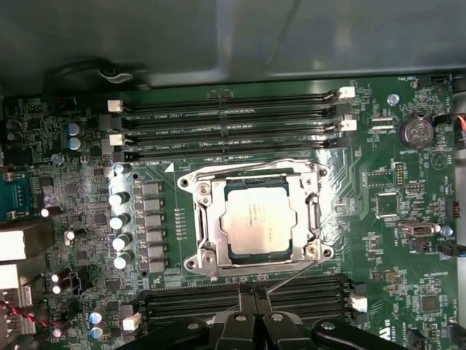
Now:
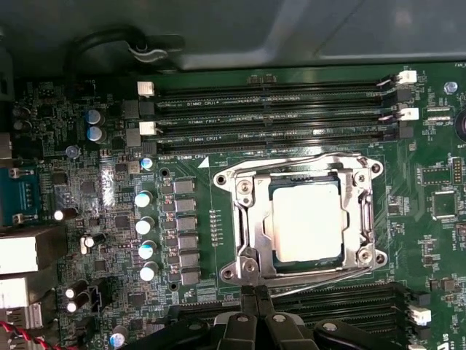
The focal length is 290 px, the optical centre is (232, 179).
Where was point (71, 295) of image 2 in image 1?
[56, 280]
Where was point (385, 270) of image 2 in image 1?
[332, 262]
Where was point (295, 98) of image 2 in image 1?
[250, 110]
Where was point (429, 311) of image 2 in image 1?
[365, 299]
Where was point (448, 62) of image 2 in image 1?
[392, 76]
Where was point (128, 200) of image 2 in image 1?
[105, 200]
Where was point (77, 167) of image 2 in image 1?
[61, 171]
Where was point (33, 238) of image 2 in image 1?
[21, 231]
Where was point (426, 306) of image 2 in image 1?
[363, 294]
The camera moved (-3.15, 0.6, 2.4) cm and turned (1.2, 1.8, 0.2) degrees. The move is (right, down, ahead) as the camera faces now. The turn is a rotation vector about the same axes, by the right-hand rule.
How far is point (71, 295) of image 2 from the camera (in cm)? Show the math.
Match in image 1: (56, 280)
Lens distortion: small
Without the rotation = (56, 280) rotated by (-1.2, -1.8, -0.2) degrees = (42, 290)
Shift in x = 42 - 71 = -29 px
Pixels from centre = 42 - 232 = -190 px
Depth = (focal length * move right - pixels from centre * move ahead) / shift = (290 * (-3.15) - (-190) * 2.4) / (-29) = (-913.5 - (-456)) / (-29) = -457.5 / (-29) = 15.8 cm
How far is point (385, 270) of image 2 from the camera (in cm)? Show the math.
Match in image 1: (332, 262)
Lens distortion: small
Without the rotation = (332, 262) rotated by (-1.2, -1.8, -0.2) degrees = (323, 267)
Shift in x = 323 - 385 = -62 px
Pixels from centre = 323 - 232 = 91 px
Depth = (focal length * move right - pixels from centre * move ahead) / shift = (290 * (-3.15) - 91 * 2.4) / (-62) = (-913.5 - 218.4) / (-62) = -1131.9 / (-62) = 18.3 cm
